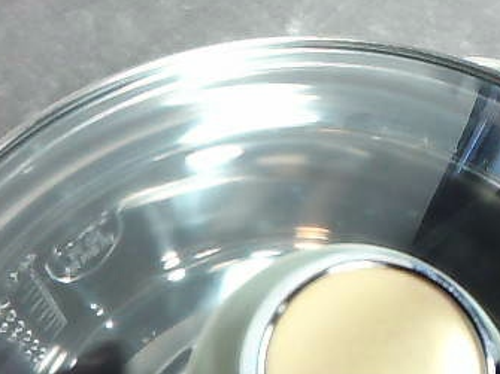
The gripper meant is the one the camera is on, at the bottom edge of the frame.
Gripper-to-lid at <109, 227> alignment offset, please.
left by 6.3 centimetres and up by 0.1 centimetres

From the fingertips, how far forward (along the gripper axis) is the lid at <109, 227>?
6.9 centimetres

